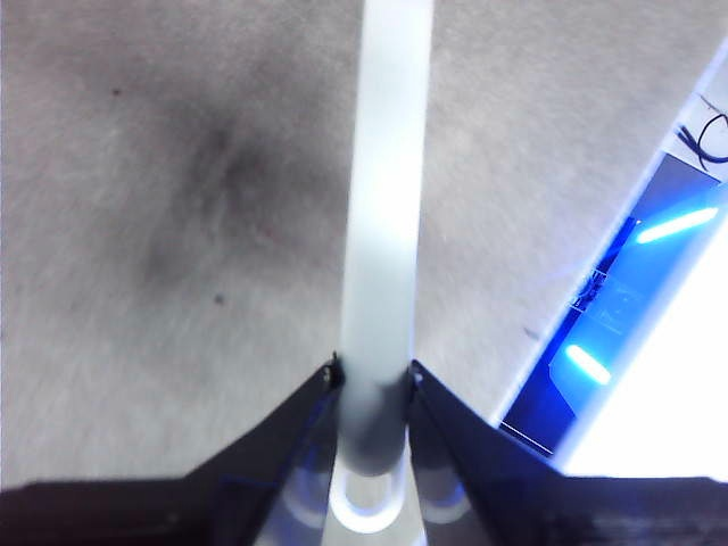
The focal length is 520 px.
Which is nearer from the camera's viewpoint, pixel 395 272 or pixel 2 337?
pixel 395 272

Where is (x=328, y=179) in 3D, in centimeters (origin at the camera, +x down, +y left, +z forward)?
(-4.7, 2.2, 25.8)

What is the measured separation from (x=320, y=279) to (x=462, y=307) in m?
0.072

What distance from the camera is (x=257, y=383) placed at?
0.869 feet

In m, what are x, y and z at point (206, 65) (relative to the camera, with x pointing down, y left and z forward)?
(-0.106, 0.084, 0.263)

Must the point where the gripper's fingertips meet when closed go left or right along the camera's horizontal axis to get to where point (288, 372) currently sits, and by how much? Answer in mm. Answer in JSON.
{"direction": "left", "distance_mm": 43}

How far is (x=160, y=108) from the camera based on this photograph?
0.871 feet

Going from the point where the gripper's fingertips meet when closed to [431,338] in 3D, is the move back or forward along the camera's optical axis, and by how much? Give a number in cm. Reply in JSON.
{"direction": "forward", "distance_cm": 12.3}

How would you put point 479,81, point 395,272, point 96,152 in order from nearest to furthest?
point 395,272, point 479,81, point 96,152

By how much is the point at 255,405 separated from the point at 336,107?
0.156 meters

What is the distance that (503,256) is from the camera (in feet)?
0.823

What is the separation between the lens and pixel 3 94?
0.275 m

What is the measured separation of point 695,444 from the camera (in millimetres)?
257

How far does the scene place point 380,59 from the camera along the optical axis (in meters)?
0.118

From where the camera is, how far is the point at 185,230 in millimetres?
266

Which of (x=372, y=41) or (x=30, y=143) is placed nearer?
(x=372, y=41)

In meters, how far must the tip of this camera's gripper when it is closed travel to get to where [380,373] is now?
0.016

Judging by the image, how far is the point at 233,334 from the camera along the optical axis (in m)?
0.265

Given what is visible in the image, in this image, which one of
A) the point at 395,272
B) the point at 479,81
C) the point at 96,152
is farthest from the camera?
the point at 96,152

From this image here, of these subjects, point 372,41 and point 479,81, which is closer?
point 372,41

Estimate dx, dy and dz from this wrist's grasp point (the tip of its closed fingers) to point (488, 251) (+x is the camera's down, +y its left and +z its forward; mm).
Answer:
(-38, -56, 119)

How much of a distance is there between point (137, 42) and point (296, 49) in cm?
8.3

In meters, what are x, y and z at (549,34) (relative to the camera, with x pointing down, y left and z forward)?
(-0.113, -0.084, 0.245)

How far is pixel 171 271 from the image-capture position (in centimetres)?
26.8

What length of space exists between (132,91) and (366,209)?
209 mm

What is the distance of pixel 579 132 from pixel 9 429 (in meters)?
0.332
